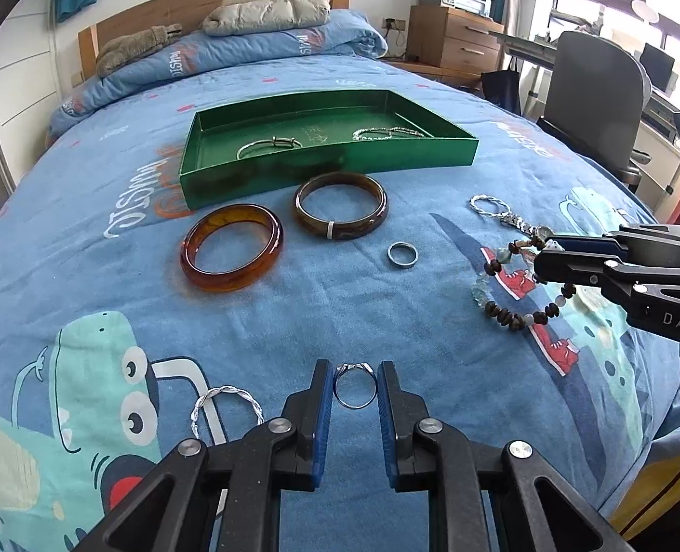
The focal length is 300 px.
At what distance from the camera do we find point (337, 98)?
0.397 meters

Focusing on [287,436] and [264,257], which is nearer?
[287,436]

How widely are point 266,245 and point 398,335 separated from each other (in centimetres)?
10.9

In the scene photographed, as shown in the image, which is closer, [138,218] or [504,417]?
[504,417]

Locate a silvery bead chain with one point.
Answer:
(387, 132)

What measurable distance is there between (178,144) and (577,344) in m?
0.486

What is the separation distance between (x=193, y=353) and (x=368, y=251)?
0.425 feet

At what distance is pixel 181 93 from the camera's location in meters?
0.627

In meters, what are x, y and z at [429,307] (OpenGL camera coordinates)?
(0.054, -0.019, -0.172)

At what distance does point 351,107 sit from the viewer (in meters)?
0.412

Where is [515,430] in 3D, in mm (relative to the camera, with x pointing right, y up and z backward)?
(94, -82, -123)

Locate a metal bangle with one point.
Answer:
[268, 147]

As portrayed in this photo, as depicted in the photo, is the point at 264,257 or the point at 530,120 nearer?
the point at 264,257

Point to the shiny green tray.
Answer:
(328, 162)

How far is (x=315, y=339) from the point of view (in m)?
0.160

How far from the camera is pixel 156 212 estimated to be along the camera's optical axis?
0.230m

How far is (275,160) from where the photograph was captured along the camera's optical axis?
0.225 m

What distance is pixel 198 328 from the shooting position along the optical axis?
16.2cm

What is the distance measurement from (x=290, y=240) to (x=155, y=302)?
0.104 m

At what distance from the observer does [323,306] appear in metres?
0.173
